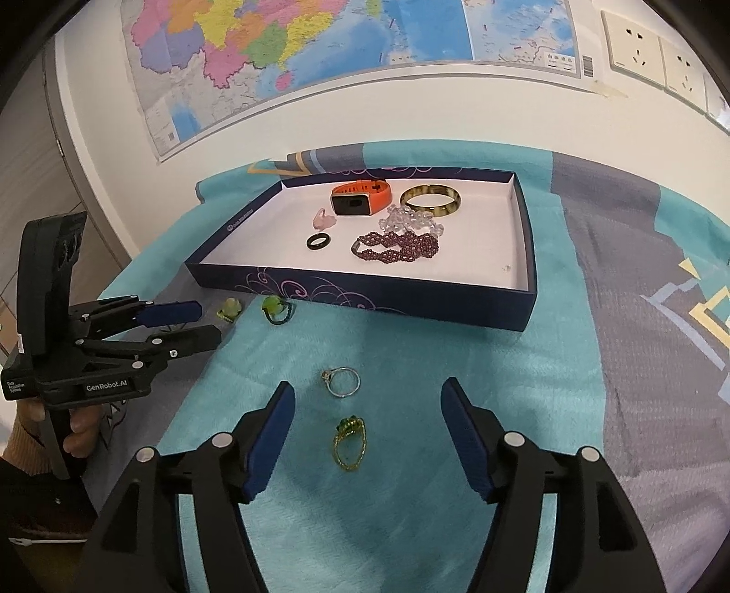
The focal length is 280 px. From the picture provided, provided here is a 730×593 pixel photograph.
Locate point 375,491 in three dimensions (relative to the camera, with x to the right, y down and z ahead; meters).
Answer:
(0.004, 0.079, 0.108)

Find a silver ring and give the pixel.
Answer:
[345, 381]

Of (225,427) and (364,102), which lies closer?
(225,427)

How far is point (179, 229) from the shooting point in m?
0.42

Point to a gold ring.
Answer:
(350, 440)

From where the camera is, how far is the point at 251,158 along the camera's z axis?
1.451 ft

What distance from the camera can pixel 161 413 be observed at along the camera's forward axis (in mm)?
156

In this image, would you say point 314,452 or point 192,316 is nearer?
point 314,452

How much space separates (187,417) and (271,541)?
10.2cm

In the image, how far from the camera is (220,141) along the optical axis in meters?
0.43

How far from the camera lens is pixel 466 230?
224 mm

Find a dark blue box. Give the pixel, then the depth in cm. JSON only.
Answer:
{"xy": [365, 297], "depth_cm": 17.3}

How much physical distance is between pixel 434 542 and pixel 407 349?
10.4 centimetres

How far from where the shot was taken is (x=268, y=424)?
0.275ft

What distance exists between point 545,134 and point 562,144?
2.5cm

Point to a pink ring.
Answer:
(323, 220)

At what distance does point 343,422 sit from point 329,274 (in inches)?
3.46

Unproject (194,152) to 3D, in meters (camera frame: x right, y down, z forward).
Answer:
(-0.399, -0.376, 0.474)

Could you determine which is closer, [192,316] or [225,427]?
[225,427]

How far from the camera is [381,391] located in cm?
14.3

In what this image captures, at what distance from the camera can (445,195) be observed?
0.901 ft
